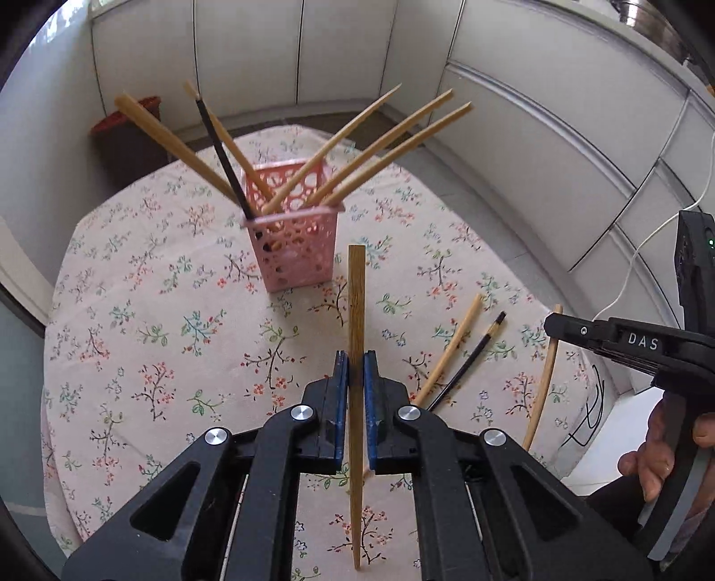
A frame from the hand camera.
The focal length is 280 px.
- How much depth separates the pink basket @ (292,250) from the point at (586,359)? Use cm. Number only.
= 4.5
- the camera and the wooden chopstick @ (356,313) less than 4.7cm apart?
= No.
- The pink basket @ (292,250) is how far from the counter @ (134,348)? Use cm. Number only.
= 19.4
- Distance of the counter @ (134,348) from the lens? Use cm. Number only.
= 20.5
